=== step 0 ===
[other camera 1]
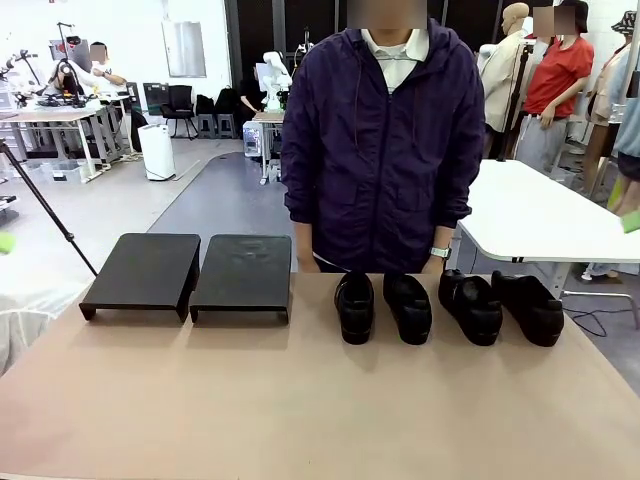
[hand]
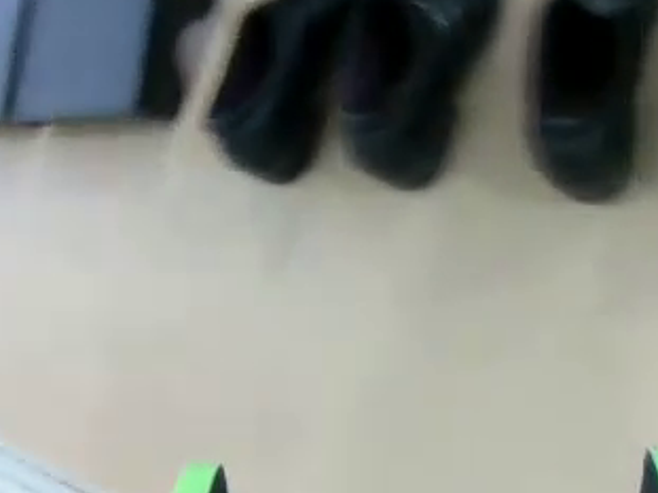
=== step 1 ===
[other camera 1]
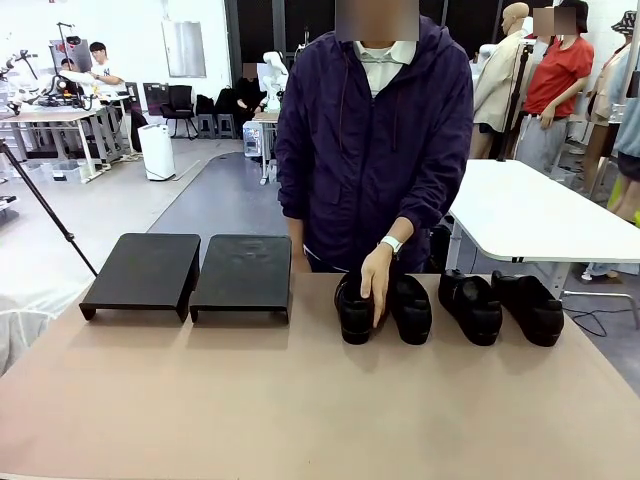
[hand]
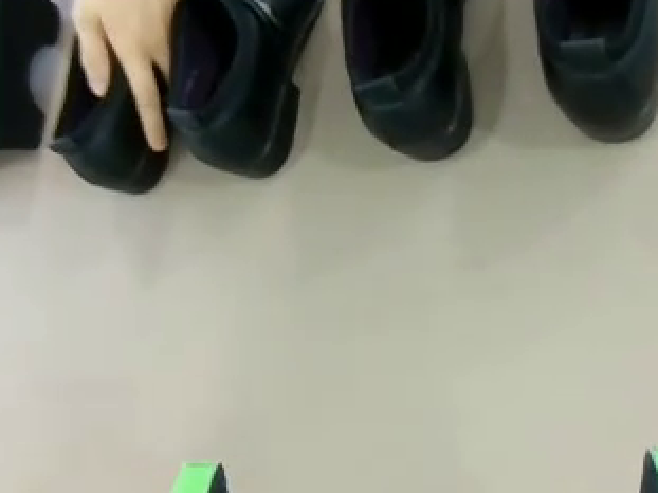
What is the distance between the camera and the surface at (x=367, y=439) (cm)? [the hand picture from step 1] 51.0 centimeters from the camera.
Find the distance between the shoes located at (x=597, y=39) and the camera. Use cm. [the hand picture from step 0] Maybe 47.3 centimeters.
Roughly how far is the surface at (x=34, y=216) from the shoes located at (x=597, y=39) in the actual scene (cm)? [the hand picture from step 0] Somewhere around 65.2 centimeters.
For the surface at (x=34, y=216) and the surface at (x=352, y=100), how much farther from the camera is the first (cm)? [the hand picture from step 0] Roughly 29.9 centimeters farther from the camera.
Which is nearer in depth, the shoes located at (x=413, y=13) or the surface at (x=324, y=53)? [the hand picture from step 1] the shoes located at (x=413, y=13)
